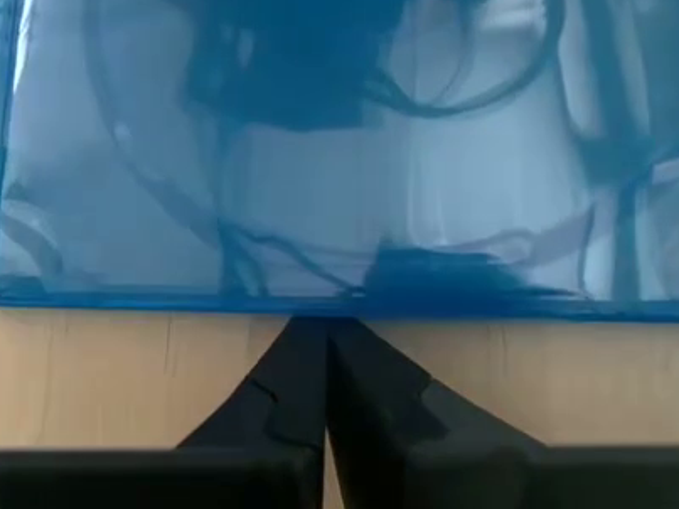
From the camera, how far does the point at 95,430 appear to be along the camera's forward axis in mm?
101

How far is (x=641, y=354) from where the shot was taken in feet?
0.356

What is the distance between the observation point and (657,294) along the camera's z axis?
0.110m

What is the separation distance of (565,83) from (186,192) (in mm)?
81

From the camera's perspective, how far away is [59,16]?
0.392ft

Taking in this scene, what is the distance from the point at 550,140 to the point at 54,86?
0.355 ft

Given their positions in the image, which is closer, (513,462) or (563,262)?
(513,462)

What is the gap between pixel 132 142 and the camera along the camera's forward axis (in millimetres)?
115

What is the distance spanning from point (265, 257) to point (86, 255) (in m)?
0.039

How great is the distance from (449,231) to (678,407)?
2.02 inches

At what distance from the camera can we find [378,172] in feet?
0.372

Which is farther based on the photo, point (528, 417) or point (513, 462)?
point (528, 417)

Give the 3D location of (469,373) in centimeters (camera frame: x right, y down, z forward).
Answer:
(2.4, 2.3, 10.9)

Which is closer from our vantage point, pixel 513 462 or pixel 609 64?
pixel 513 462

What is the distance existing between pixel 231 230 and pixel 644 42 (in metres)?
0.091

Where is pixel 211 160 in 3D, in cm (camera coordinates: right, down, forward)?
(-2.8, -2.0, 11.5)

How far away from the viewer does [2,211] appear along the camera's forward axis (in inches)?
4.51

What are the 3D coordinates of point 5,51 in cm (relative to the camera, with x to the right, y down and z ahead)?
(-7.9, -4.8, 11.9)

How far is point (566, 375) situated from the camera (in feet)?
0.356

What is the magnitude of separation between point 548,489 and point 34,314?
0.343 ft

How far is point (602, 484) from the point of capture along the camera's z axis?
0.036 metres
